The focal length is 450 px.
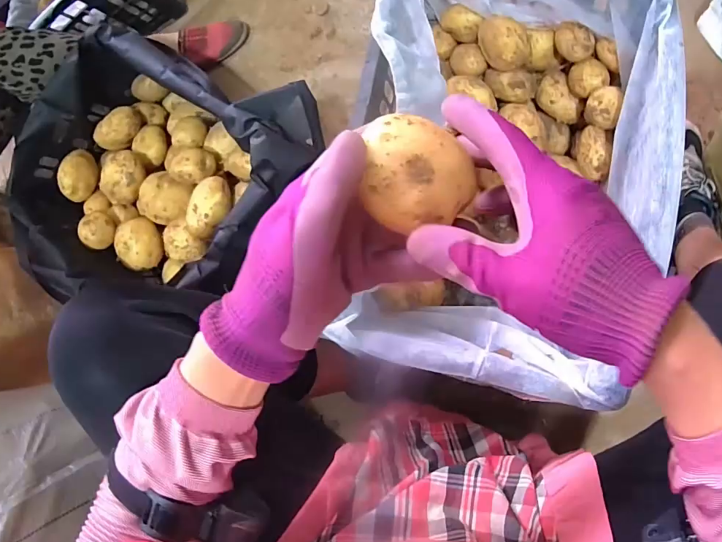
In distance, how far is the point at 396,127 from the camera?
0.22 m

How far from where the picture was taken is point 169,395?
248 millimetres

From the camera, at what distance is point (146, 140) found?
693mm

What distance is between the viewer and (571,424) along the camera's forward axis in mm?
636

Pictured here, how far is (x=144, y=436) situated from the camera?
0.796 ft

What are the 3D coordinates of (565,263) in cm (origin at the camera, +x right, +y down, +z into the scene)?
(8.6, -0.5, 17.7)

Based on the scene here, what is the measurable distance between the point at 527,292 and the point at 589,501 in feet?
0.80

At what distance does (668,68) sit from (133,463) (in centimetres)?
59.4

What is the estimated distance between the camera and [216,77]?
2.717ft

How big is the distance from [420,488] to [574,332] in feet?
0.92

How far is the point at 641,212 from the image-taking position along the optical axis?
391 mm

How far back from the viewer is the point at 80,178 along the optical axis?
2.263ft

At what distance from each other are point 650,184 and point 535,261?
0.986 ft

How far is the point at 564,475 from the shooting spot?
361mm

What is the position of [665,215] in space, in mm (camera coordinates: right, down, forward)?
(292, -66, 361)

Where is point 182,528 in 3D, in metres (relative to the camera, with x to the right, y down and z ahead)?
(-0.125, 0.171, 0.252)

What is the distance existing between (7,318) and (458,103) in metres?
0.67
